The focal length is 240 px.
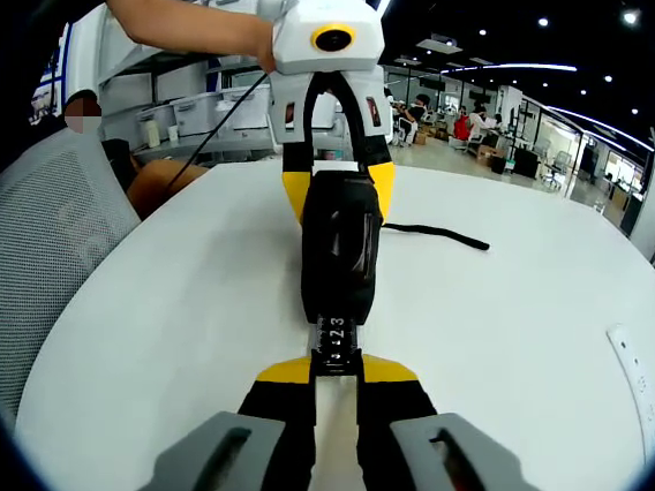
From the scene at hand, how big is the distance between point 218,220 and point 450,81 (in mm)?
6459

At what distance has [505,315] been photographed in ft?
0.52

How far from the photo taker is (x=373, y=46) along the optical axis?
119mm

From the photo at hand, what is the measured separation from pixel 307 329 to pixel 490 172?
4.28 metres

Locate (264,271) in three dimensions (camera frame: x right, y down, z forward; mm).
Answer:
(-54, 22, 206)

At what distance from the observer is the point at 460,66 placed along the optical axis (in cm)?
406.2

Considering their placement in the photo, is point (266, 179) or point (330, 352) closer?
point (330, 352)

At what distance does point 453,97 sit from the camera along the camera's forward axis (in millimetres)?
4484

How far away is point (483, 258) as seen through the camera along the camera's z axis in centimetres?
22.3

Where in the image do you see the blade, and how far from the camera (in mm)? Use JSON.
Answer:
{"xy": [336, 342], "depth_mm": 123}

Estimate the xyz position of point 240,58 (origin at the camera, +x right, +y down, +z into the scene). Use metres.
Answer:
(-0.850, -1.751, 1.685)

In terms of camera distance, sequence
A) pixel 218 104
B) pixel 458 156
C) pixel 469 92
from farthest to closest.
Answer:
pixel 469 92, pixel 458 156, pixel 218 104

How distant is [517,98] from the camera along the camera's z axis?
3698 mm

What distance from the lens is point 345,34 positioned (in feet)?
0.35

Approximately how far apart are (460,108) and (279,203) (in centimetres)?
617.8

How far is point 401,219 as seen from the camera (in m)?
0.28

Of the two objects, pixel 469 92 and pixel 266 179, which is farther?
pixel 469 92

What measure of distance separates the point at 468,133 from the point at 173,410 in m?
5.32
